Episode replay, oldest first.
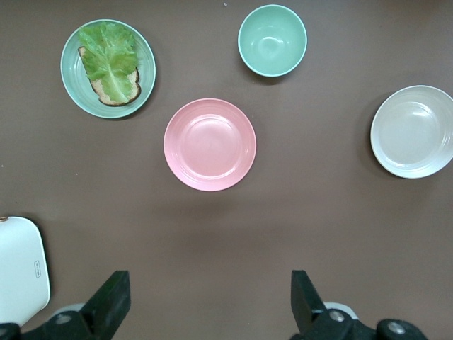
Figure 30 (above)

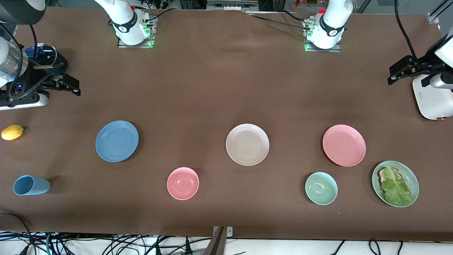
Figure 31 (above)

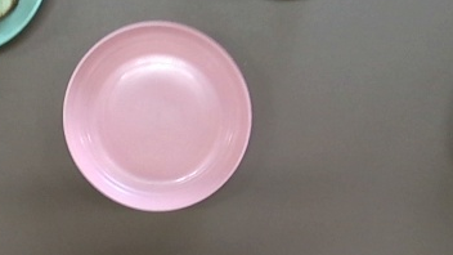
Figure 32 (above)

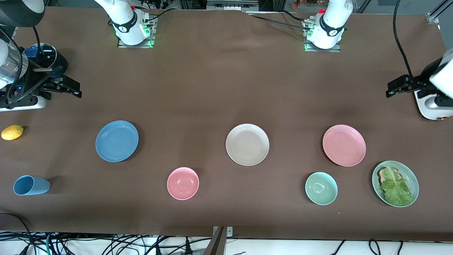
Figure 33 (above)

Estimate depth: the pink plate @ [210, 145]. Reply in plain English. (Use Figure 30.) The camera is separated from the pink plate @ [210, 145] by 60.8 cm.
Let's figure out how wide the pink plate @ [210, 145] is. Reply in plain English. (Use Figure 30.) Measured across, the pink plate @ [210, 145] comes to 19.9 cm.
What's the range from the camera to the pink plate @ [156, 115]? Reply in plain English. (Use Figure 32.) Along the camera's viewing axis, the pink plate @ [156, 115] is 54.6 cm out.
